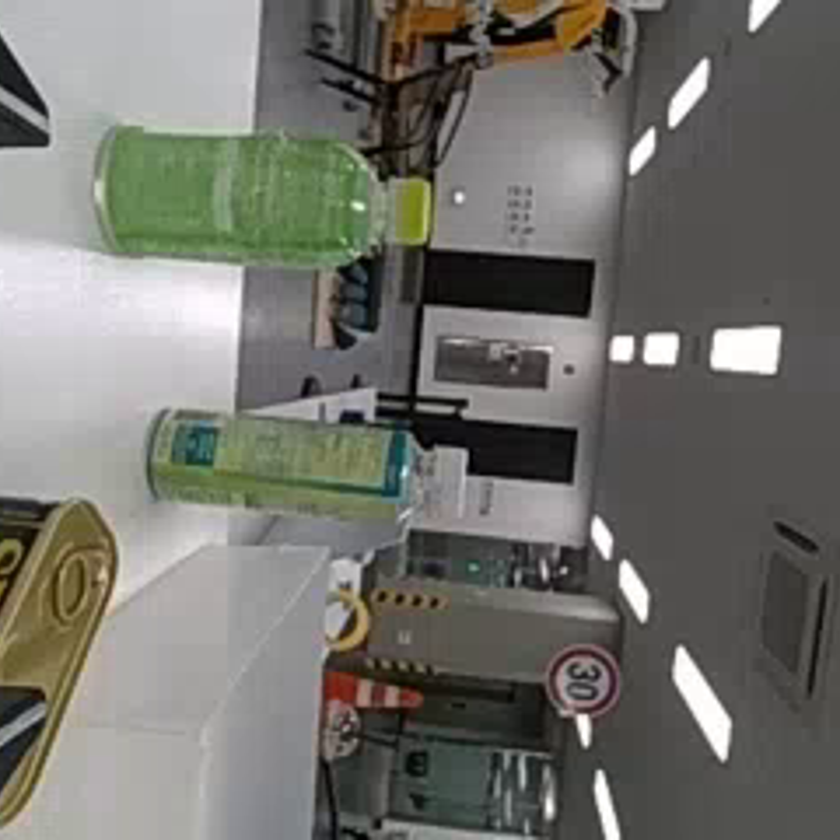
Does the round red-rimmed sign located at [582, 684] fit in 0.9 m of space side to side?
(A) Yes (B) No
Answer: (A)
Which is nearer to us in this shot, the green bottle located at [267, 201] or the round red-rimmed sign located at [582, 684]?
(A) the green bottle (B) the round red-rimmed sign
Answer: (A)
